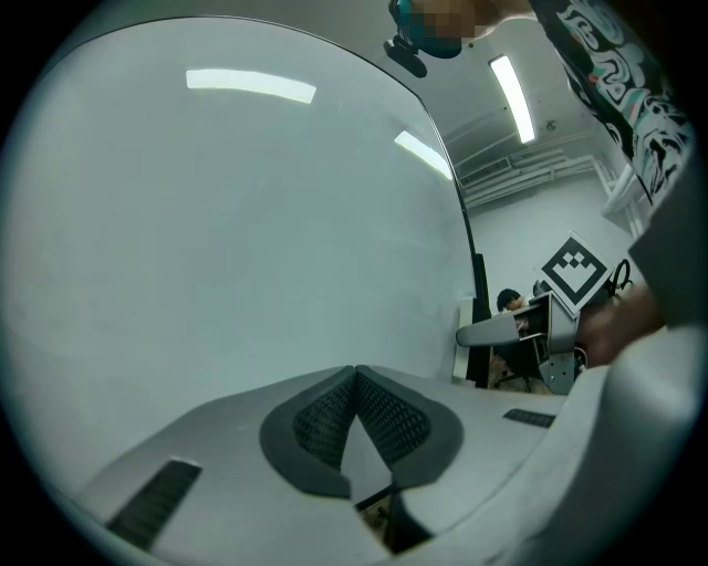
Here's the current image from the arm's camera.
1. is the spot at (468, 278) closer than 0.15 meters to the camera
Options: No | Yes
No
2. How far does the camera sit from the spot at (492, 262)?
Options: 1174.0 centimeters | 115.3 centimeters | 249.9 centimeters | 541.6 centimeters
249.9 centimeters
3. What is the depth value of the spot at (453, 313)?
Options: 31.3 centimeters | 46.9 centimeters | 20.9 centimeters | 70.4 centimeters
20.9 centimeters
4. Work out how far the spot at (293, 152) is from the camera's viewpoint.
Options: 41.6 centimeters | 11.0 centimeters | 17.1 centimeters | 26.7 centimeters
11.0 centimeters
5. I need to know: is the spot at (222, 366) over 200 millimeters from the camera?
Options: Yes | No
No
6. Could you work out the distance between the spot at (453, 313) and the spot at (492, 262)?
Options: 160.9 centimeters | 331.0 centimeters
331.0 centimeters
